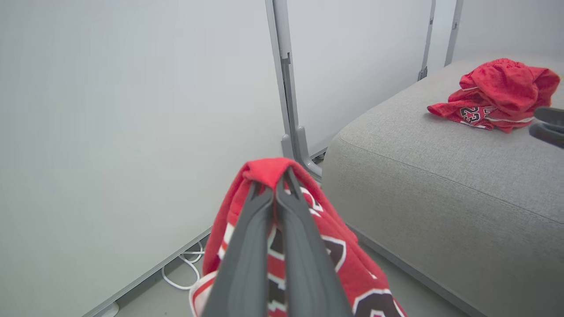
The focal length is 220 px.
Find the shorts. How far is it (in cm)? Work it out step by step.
Position in the image: (498, 95)
Edges: (485, 129), (502, 58)
Size in pixels = sqrt((502 - 485)^2 + (129 - 58)^2) = 73 px
True size: about 12.9 cm
Depth = focal length * true size / size in pixels = 220 * 12.9 / 73 = 38.9 cm
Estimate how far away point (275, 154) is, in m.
0.774
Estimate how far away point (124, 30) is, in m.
0.400
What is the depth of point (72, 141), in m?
0.398
